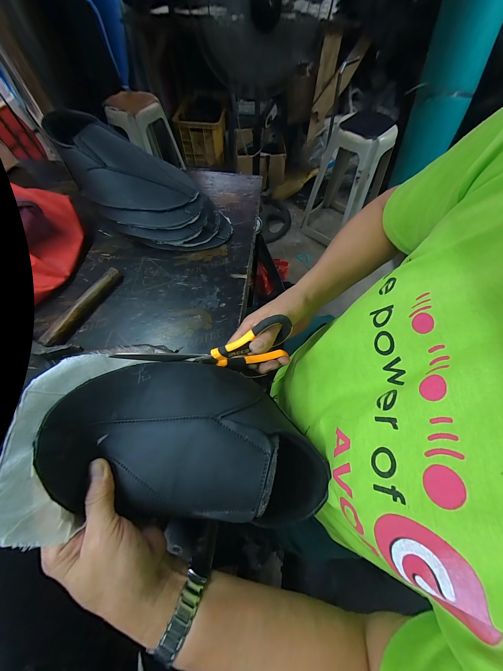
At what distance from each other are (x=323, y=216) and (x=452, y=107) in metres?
0.708

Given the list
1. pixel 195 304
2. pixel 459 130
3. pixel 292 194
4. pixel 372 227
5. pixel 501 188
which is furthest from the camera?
pixel 292 194

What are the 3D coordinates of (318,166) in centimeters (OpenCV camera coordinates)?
(45.2, -114.2, 155.6)

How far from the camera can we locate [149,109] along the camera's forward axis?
4.166 ft

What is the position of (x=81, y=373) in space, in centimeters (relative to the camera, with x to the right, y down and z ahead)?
(-14.9, 3.4, 20.2)

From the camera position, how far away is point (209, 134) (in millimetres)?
1830

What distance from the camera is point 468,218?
0.556 feet

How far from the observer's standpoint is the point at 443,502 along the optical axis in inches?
5.29

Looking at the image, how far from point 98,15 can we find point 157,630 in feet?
9.326

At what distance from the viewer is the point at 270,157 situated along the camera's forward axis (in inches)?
61.28

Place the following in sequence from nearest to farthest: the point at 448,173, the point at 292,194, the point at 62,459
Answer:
the point at 62,459 < the point at 448,173 < the point at 292,194

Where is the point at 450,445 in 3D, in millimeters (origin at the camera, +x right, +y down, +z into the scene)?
(123, 68, 142)

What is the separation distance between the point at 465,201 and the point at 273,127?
6.396 feet

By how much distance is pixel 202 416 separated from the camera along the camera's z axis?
8.57 inches

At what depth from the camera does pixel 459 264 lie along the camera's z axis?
0.535 feet

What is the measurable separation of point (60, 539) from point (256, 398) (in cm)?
18.5

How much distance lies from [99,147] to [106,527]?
1.819 feet

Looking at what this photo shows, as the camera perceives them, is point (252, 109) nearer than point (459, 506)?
No

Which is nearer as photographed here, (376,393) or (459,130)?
(376,393)

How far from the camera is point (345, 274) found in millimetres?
313

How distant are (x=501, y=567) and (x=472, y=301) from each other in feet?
0.462

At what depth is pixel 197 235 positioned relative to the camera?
45.4cm

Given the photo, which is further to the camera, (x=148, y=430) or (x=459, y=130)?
(x=459, y=130)
